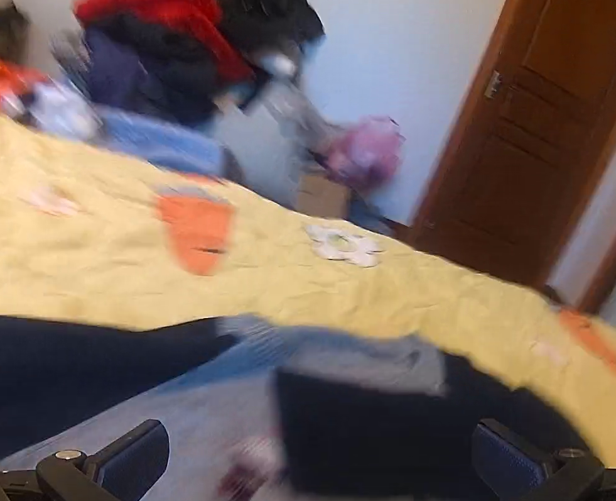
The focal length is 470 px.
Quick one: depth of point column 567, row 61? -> 199.2 centimetres
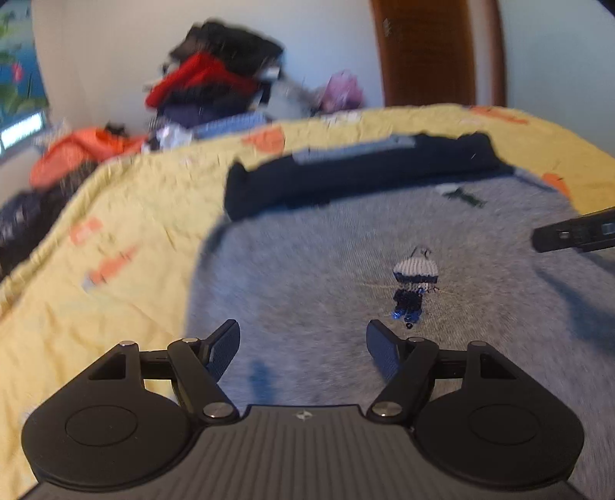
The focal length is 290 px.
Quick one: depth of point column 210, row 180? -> 43.8 centimetres
